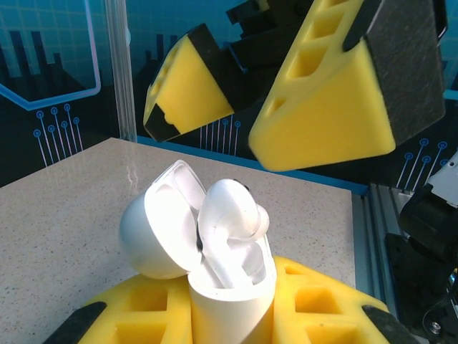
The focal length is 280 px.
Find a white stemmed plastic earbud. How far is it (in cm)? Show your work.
Position in the image: (230, 214)
Endpoints: (217, 277), (243, 185)
Size in pixels = sqrt((243 - 217)^2 + (277 - 185)^2) = 96 px
Real size: about 2.5 cm
Depth = focal length * real size / size in pixels = 280 * 2.5 / 96 = 7.3 cm
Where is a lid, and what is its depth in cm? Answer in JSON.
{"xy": [158, 231], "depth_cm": 5.7}
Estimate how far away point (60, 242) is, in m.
0.450
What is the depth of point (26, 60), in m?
0.578
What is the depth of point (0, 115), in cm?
55.3
